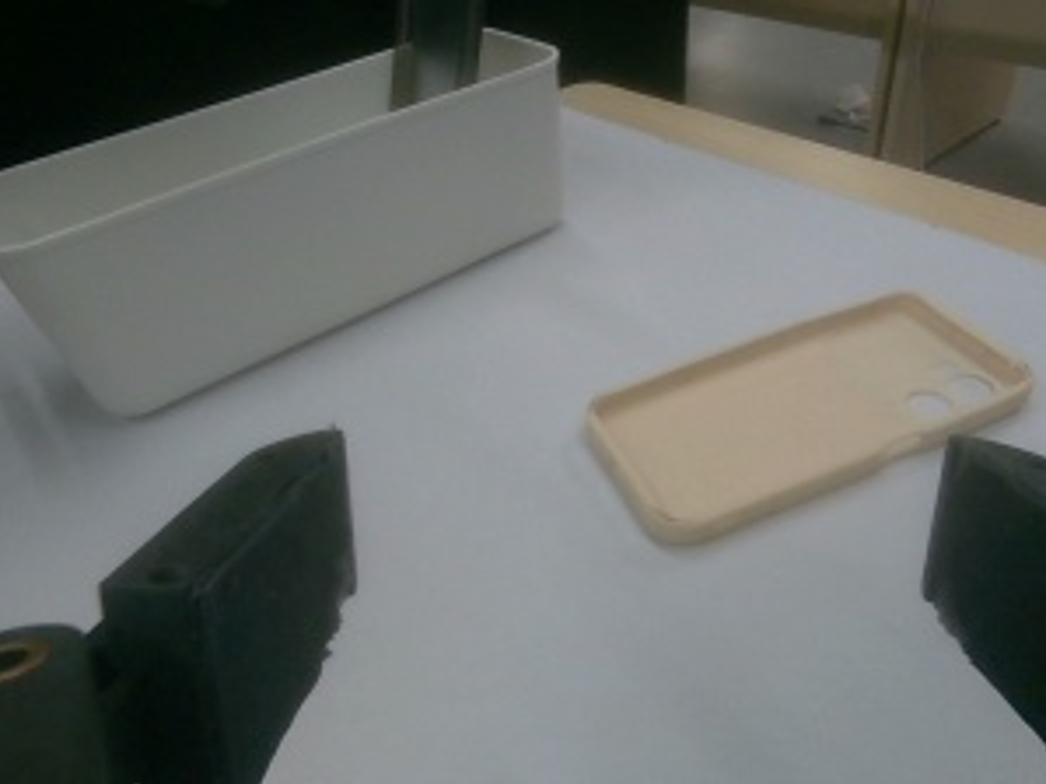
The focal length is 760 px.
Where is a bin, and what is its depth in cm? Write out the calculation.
Position in the image: (281, 211)
Edge pixels: (25, 313), (557, 81)
Size in the image = √((557 − 25)² + (313 − 81)²) = 580 px
True size ≈ 26.5 cm
Distance = focal length × true size ÷ size in the image = 760 × 26.5 ÷ 580 = 34.7 cm
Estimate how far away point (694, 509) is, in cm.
27.9
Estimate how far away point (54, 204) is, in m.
0.361
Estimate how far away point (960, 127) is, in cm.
194.5
